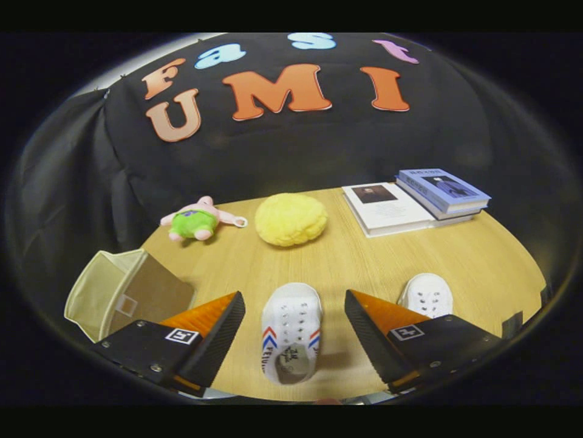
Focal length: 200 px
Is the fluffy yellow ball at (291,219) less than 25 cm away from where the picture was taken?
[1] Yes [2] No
[2] No
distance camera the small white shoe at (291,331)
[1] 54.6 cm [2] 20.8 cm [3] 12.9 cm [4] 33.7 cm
[2] 20.8 cm
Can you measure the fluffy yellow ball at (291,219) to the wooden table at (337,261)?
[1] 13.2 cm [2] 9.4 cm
[1] 13.2 cm
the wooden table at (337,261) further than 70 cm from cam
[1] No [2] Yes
[1] No
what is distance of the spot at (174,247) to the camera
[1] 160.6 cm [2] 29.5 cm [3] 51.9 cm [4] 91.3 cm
[3] 51.9 cm
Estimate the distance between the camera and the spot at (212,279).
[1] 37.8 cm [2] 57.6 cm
[1] 37.8 cm
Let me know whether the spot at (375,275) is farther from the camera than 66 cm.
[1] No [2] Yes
[1] No
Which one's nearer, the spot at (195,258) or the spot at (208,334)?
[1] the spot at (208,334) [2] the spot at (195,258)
[1] the spot at (208,334)
